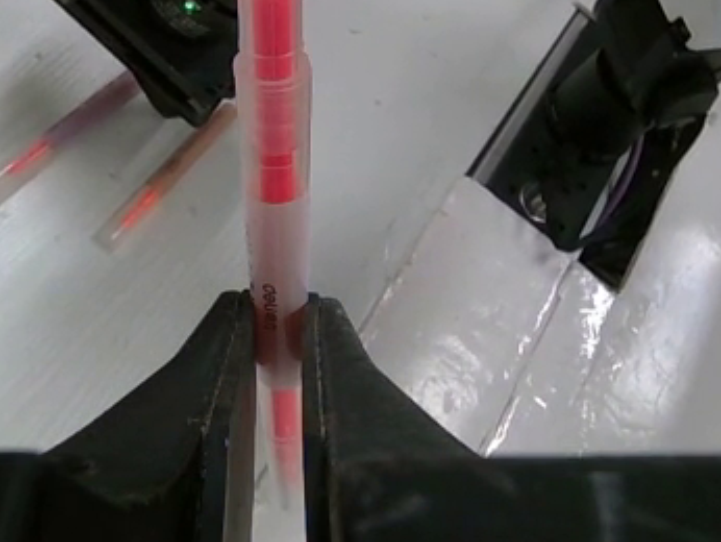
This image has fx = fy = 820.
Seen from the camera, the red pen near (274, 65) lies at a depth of 10 centimeters.
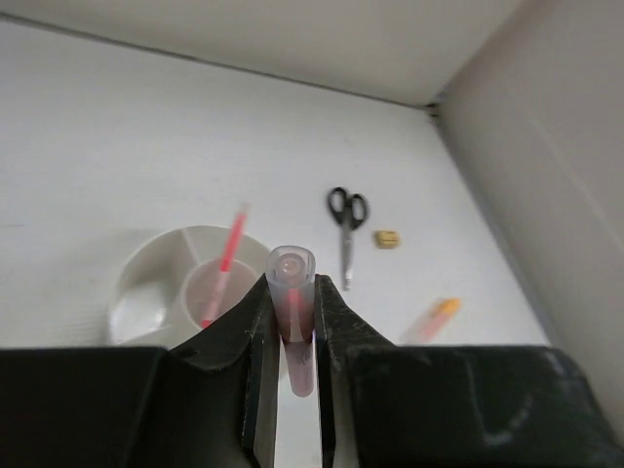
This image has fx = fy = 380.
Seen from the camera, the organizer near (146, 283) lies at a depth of 34 centimeters.
